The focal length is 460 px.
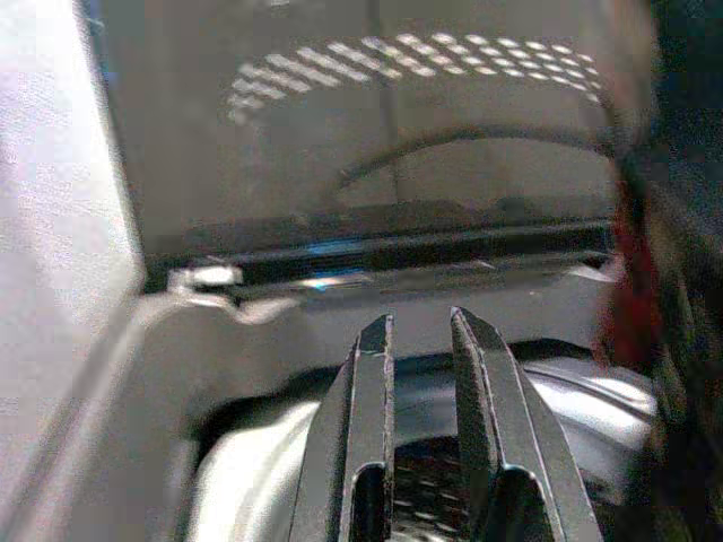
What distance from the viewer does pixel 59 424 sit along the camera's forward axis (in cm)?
21.0

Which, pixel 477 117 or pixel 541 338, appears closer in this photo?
pixel 477 117

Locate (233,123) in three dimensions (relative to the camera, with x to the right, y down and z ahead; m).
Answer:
(-0.086, -0.096, 0.306)

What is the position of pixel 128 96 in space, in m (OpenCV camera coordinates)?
(-0.147, -0.107, 0.286)

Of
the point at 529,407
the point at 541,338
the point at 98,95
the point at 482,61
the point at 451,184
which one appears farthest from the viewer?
the point at 541,338

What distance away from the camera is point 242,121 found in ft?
1.005

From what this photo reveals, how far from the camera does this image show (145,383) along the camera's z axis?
265mm

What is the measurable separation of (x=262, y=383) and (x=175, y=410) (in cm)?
7.2

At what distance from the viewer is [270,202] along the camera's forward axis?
13.18 inches

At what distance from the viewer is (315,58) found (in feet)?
0.978

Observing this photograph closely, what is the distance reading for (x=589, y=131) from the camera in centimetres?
35.2

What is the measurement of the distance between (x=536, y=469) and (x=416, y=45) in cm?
29.7

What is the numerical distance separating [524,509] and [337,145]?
0.950ft

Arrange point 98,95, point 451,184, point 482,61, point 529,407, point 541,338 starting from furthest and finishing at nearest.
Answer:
1. point 541,338
2. point 451,184
3. point 482,61
4. point 98,95
5. point 529,407

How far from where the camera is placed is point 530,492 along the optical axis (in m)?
0.066

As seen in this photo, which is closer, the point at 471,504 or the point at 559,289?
the point at 471,504

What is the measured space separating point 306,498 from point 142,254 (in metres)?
0.300

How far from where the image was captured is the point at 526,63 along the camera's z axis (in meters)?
0.323

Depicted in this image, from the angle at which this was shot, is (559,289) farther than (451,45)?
Yes

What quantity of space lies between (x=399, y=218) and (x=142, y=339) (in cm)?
20.0

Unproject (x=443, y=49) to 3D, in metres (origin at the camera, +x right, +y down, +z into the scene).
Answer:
(0.054, -0.147, 0.309)

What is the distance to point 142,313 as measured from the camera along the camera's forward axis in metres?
0.291

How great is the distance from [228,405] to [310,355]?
0.074m
